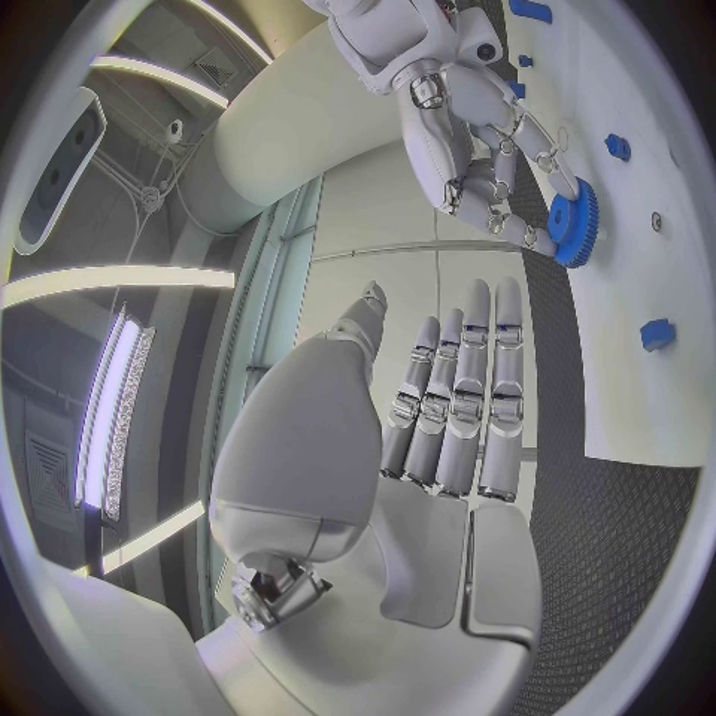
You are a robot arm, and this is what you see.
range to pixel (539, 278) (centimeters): 23
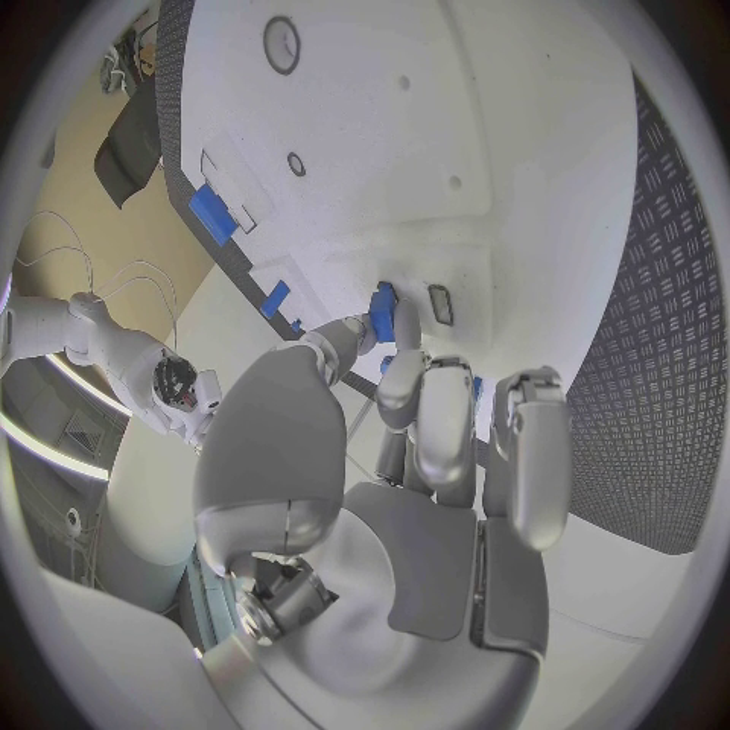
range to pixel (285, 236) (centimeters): 16
